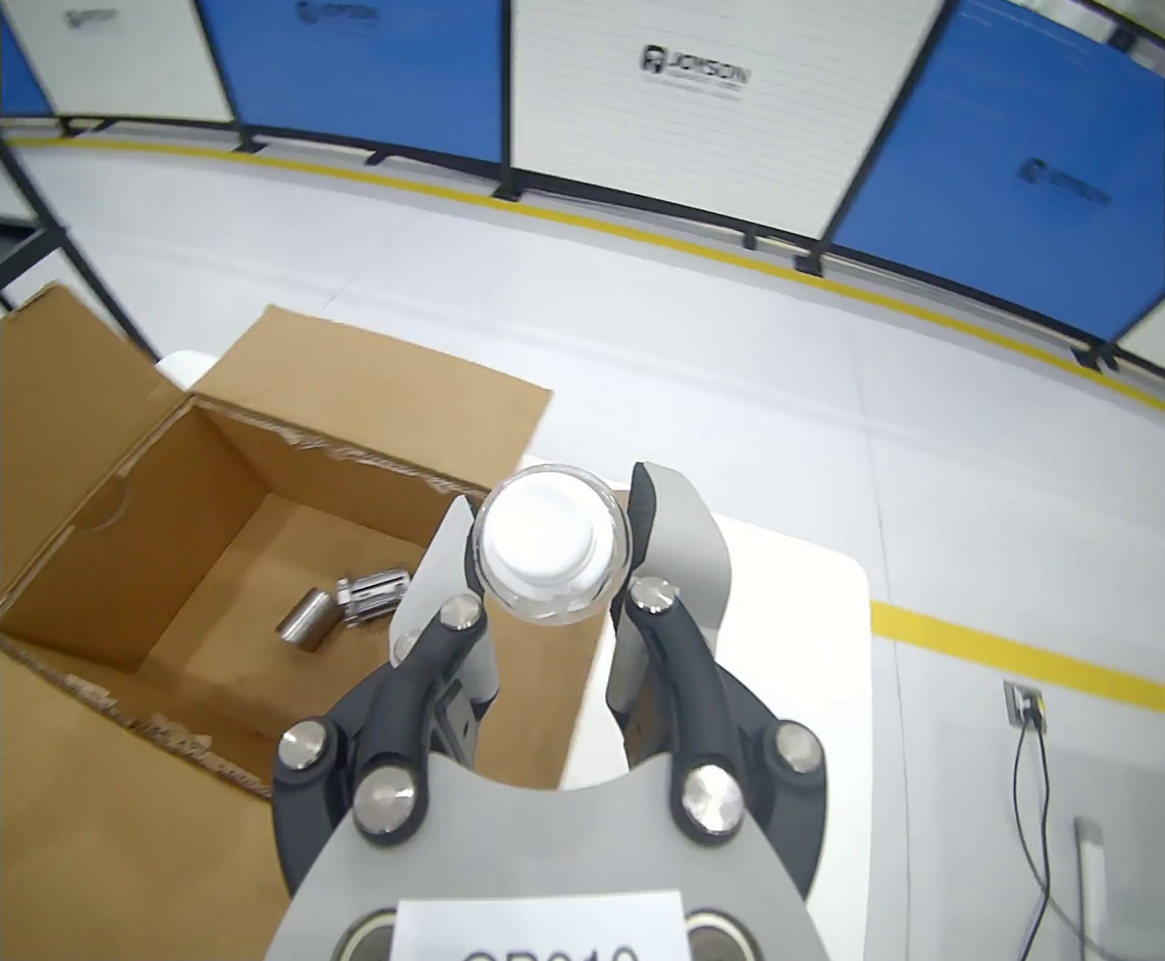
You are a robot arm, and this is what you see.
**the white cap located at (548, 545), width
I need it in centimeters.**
Somewhere near 3.1 cm.

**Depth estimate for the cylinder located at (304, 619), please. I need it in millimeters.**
Maybe 401 mm.

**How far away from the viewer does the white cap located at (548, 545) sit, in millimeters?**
102 mm or so.

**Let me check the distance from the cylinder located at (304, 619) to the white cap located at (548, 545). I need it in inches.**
About 15.7 in apart.

